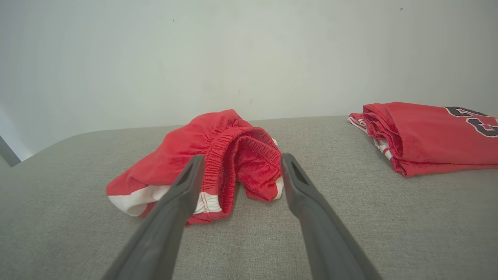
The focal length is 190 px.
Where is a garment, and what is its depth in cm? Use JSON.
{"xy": [235, 145], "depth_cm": 21.3}
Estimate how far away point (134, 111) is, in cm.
67.4
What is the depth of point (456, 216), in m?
0.177
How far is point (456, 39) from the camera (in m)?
0.432
